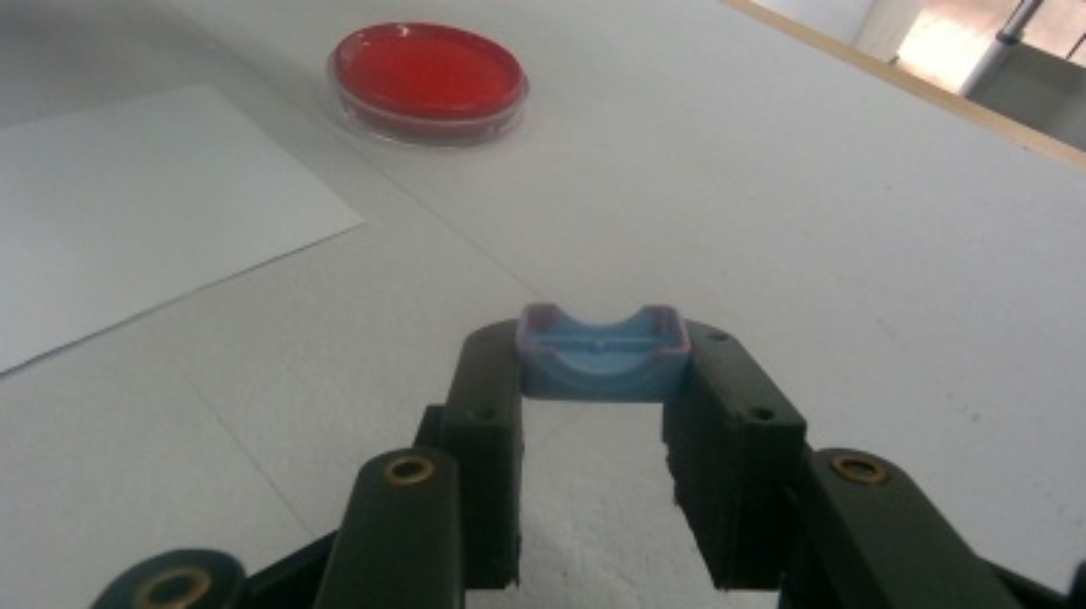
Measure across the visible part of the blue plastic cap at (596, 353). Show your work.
True size ≈ 2.2 cm
Edges: (520, 353), (686, 353)
Apparent size = 686 - 520 = 166 px
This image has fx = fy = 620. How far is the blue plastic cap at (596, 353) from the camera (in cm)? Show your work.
Depth = focal length · true size / apparent size = 620 · 2.2 / 166 = 8.2 cm
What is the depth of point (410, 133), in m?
0.23
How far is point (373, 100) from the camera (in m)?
0.22
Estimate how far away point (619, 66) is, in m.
0.31
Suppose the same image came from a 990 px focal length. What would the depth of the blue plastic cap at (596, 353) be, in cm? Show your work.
Depth = focal length · true size / apparent size = 990 · 2.2 / 166 = 13.1 cm
